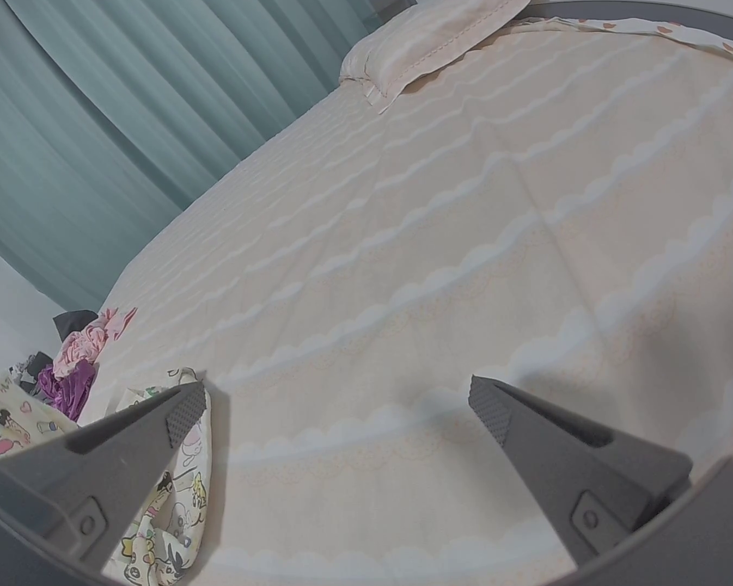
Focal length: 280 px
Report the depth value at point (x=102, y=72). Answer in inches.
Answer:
about 29.7 inches
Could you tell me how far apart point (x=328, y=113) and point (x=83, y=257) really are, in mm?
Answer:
about 2084 millimeters
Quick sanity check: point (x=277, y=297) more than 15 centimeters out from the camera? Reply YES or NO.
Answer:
YES
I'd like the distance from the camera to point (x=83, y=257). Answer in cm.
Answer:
about 142.1 centimeters
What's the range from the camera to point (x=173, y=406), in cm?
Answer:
about 7.1 centimeters
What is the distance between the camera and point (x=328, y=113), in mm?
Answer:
about 701 millimeters
